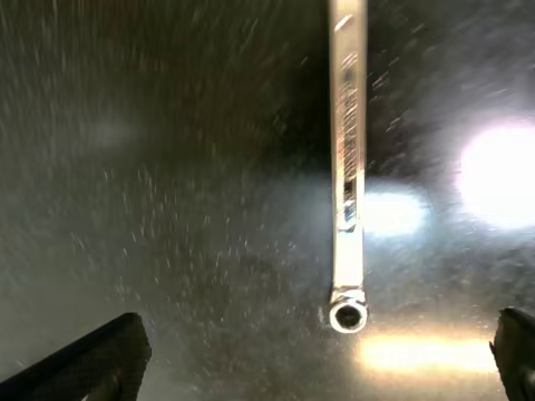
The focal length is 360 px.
Which way must the camera pan, right or left, for the bright lamp glare to arrive at the middle of the frame?
Right
If this picture were projected onto a translucent screen, which side would the bright lamp glare be on for someone watching from behind it: left or right?
Left
